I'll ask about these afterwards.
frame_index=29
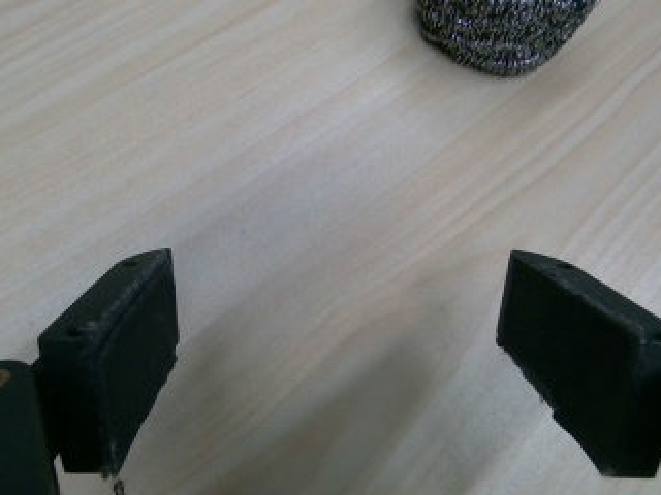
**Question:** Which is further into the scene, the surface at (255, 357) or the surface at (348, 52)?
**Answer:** It would be the surface at (348, 52).

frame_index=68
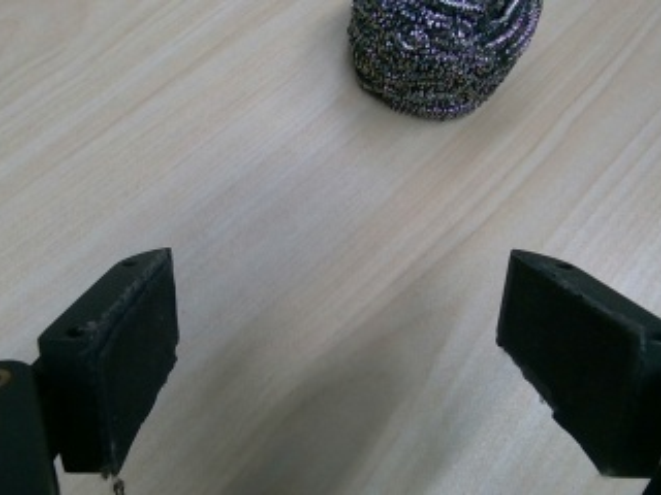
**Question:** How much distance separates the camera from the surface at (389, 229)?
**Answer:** Roughly 6 inches from the viewpoint.

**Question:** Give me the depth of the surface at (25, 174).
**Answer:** 5 inches.

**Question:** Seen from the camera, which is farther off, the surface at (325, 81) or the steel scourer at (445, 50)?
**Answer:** I think the surface at (325, 81).

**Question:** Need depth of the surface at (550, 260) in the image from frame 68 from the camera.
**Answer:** 4 inches or so.

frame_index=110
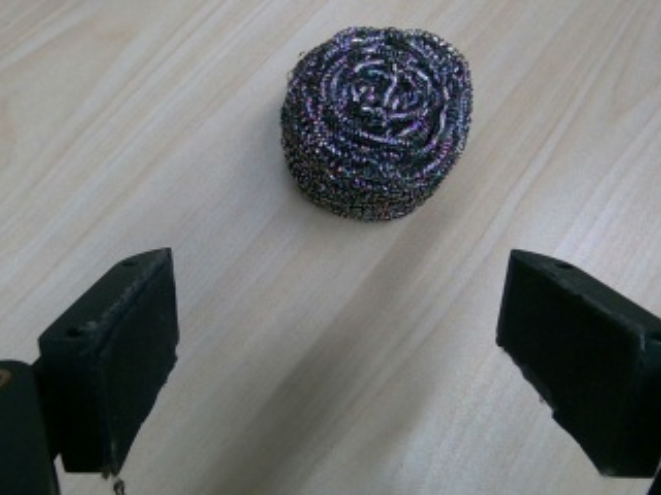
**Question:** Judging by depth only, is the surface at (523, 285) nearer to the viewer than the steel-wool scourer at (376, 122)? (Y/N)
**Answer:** Y

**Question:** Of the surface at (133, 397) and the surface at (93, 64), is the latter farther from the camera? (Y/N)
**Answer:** Y

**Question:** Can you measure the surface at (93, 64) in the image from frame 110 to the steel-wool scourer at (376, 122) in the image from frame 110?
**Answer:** It comes to 5 inches.

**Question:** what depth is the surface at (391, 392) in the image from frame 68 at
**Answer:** It's 5 inches away.

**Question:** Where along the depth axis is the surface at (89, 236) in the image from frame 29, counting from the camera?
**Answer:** Maybe 5 inches.

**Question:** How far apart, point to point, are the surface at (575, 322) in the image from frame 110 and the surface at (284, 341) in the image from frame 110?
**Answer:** The distance is about 3 inches.

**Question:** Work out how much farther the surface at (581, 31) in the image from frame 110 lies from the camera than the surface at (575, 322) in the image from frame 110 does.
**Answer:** Something like 4 inches.

